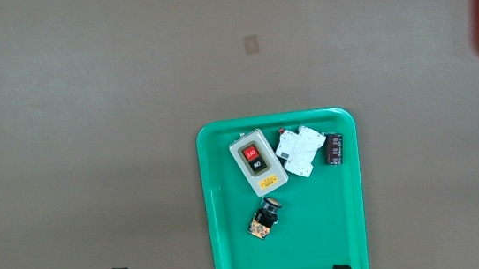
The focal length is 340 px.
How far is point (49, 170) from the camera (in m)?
0.615
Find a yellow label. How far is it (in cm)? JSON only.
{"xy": [270, 179], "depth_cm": 54.9}
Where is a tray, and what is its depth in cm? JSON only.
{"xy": [319, 232], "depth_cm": 60.6}
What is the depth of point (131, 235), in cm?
62.4
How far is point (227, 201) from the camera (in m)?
0.606
